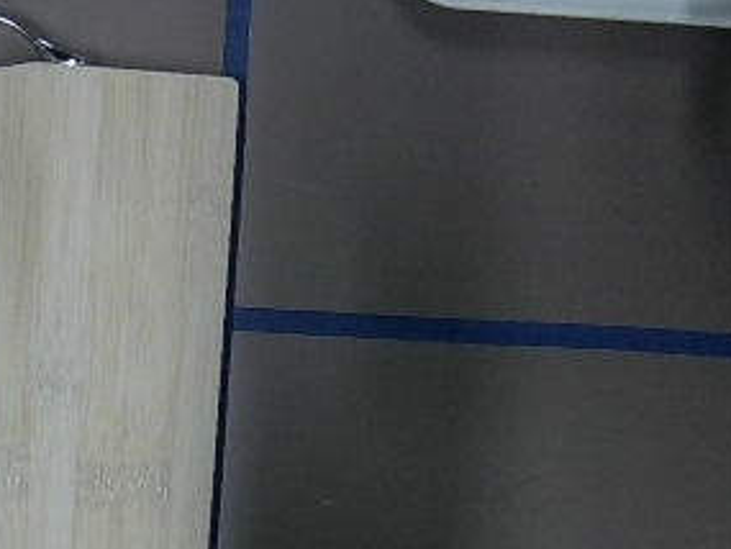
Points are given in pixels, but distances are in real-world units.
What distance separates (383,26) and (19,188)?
0.16 m

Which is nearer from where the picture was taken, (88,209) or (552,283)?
(88,209)

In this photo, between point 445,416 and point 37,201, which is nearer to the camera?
point 37,201

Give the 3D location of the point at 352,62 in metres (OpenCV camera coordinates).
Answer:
(-0.006, -0.083, 0.483)

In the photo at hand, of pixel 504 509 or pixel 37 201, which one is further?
pixel 504 509

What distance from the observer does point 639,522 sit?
0.50m

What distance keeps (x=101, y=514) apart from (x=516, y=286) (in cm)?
19.1

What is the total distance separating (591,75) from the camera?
49.6cm

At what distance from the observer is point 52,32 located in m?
0.47

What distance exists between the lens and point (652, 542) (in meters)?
0.50

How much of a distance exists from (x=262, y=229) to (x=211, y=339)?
4.9cm

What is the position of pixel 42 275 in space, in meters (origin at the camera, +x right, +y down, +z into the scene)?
(-0.125, 0.000, 0.453)

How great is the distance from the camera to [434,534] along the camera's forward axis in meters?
0.49

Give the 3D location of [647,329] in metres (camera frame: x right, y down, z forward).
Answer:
(0.114, 0.023, 0.500)

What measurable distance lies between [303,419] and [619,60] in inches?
7.50

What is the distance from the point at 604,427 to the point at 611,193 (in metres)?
0.10

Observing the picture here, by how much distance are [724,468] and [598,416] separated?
57mm

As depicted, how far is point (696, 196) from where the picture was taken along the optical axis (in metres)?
0.50

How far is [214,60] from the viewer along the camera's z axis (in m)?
0.47

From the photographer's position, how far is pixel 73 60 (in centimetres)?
46.5

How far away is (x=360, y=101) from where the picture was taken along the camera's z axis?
483 millimetres
